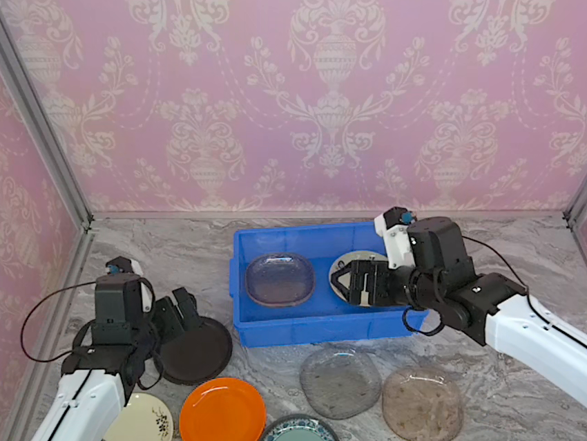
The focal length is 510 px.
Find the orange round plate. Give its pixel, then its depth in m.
(222, 419), 0.906 m
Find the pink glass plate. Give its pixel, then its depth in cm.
(276, 280), 109.1 cm
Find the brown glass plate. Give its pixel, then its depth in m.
(420, 406), 0.931 m
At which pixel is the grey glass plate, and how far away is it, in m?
(339, 383), 0.957 m
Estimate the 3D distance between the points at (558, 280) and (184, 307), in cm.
80.6
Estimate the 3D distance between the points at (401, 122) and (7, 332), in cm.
88.1
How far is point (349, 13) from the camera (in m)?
0.900
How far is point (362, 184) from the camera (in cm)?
120.6
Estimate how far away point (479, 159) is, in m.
1.149
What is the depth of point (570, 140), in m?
1.110
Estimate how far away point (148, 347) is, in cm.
72.1
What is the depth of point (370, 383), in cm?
95.0
